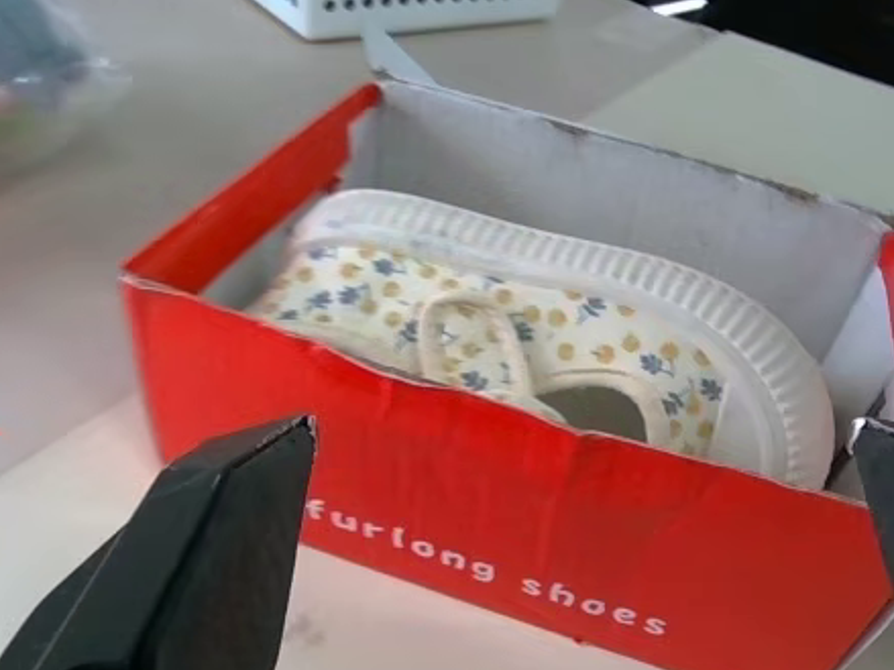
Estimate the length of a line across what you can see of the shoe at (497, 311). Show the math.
Physical size ~ 16.0 cm
Edges: (290, 257), (827, 398)
Apparent size = sqrt((827 - 290)**2 + (398 - 257)**2) = 555 px
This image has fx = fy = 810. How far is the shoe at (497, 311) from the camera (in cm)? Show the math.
Depth = focal length * physical size / apparent size = 810 * 16.0 / 555 = 23.4 cm
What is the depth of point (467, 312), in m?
0.22
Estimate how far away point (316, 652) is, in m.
0.21
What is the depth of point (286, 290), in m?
0.23
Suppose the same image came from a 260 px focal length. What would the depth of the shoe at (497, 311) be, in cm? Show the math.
Depth = focal length * physical size / apparent size = 260 * 16.0 / 555 = 7.5 cm
